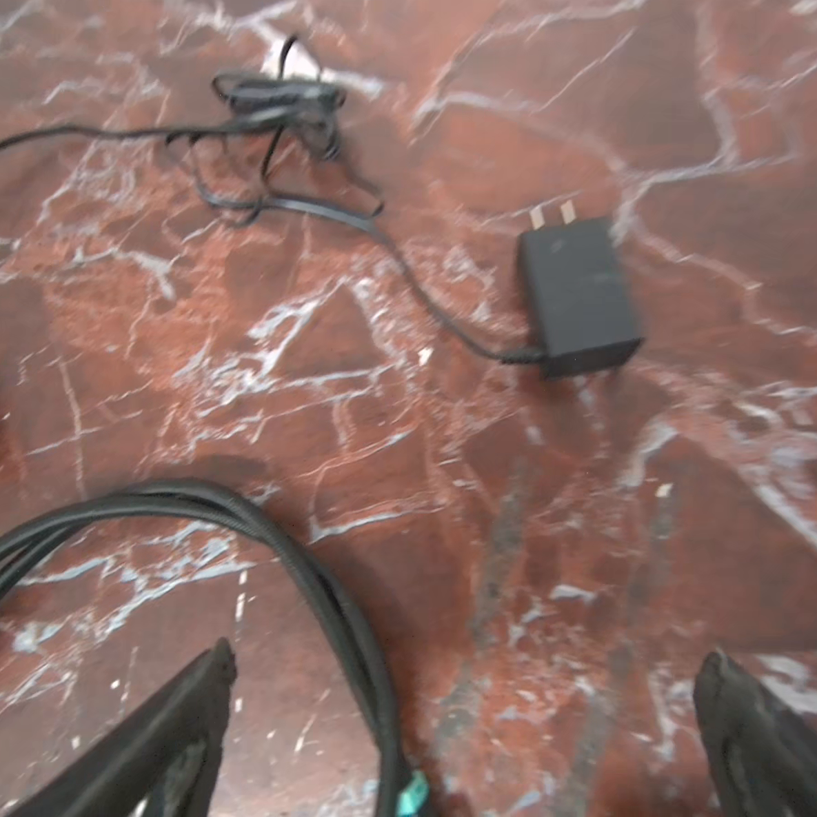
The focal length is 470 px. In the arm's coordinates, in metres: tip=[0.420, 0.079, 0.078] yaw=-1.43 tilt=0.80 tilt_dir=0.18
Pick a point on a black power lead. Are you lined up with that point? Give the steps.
Black power lead: at (277, 105)
Where the gripper would land if lowered straight down: (459, 635)
Offset right in the picture ~ -0.078 m
Offset up in the picture ~ 0.201 m
Picture right, in the arm's axes = (cos(yaw), sin(yaw)) = (cos(-1.43), sin(-1.43)) = (0.140, -0.990)
Picture up, in the arm's axes = (-sin(yaw), cos(yaw)) = (0.990, 0.140)
Move = offset right * picture right + offset up * picture up = -0.078 * (0.140, -0.990) + 0.201 * (0.990, 0.140) = (0.188, 0.105) m
Goal = tip + move = (0.420, 0.079) + (0.188, 0.105) = (0.608, 0.184) m
Distance to move = sqrt(0.188**2 + 0.105**2) = 0.215 m
Lined up (within 0.02 m)? 0.215 >= 0.02, so no
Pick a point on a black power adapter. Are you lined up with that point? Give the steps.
Black power adapter: at (580, 307)
Where the gripper would land if lowered straight down: (459, 635)
Offset right in the picture ~ 0.045 m
Offset up in the picture ~ 0.102 m
Picture right, in the arm's axes = (cos(yaw), sin(yaw)) = (cos(-1.43), sin(-1.43)) = (0.140, -0.990)
Picture up, in the arm's axes = (-sin(yaw), cos(yaw)) = (0.990, 0.140)
Move = offset right * picture right + offset up * picture up = 0.045 * (0.140, -0.990) + 0.102 * (0.990, 0.140) = (0.107, -0.030) m
Goal = tip + move = (0.420, 0.079) + (0.107, -0.030) = (0.527, 0.049) m
Distance to move = sqrt(0.107**2 + (-0.030)**2) = 0.111 m
Lined up (within 0.02 m)? 0.111 >= 0.02, so no
